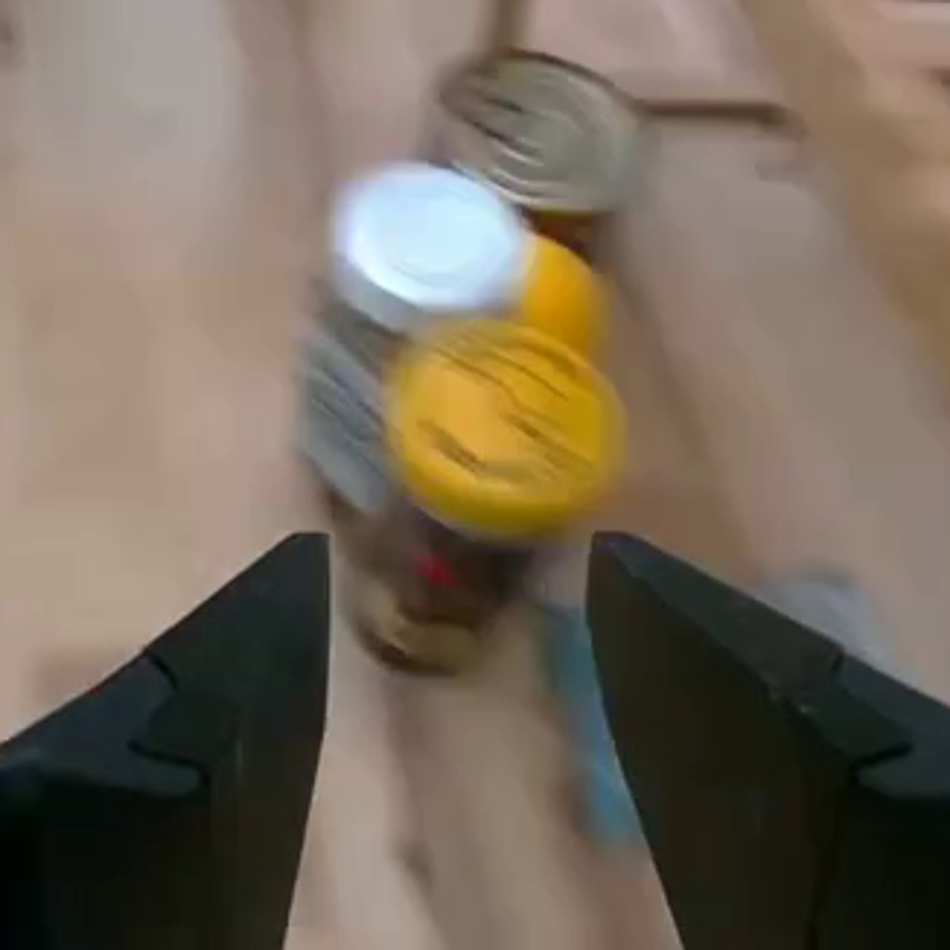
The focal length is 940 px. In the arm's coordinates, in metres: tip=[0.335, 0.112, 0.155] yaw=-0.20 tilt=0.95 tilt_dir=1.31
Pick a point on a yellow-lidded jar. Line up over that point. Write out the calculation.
Yellow-lidded jar: pixel (502, 397)
Spot straight below the gripper: (363, 846)
Offset right in the image ~ 0.020 m
Offset up in the image ~ 0.070 m
Image right, in the arm's axes = (cos(yaw), sin(yaw)) = (cos(-0.20), sin(-0.20)) = (0.980, -0.199)
Image up, in the arm's axes = (-sin(yaw), cos(yaw)) = (0.199, 0.980)
Move = offset right * image right + offset up * image up = 0.020 * (0.980, -0.199) + 0.070 * (0.199, 0.980) = (0.034, 0.065) m
Target = tip + move = (0.335, 0.112) + (0.034, 0.065) = (0.369, 0.177) m
Length of the move = sqrt(0.034**2 + 0.065**2) = 0.073 m
Lined up before the move (within 0.02 m)? 0.073 >= 0.02, so no
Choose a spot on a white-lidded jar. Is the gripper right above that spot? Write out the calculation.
White-lidded jar: pixel (429, 237)
Spot straight below the gripper: (363, 846)
Offset right in the image ~ 0.006 m
Offset up in the image ~ 0.117 m
Image right, in the arm's axes = (cos(yaw), sin(yaw)) = (cos(-0.20), sin(-0.20)) = (0.980, -0.199)
Image up, in the arm's axes = (-sin(yaw), cos(yaw)) = (0.199, 0.980)
Move = offset right * image right + offset up * image up = 0.006 * (0.980, -0.199) + 0.117 * (0.199, 0.980) = (0.029, 0.113) m
Target = tip + move = (0.335, 0.112) + (0.029, 0.113) = (0.364, 0.225) m
Length of the move = sqrt(0.029**2 + 0.113**2) = 0.117 m
Lined up (within 0.02 m)? 0.117 >= 0.02, so no
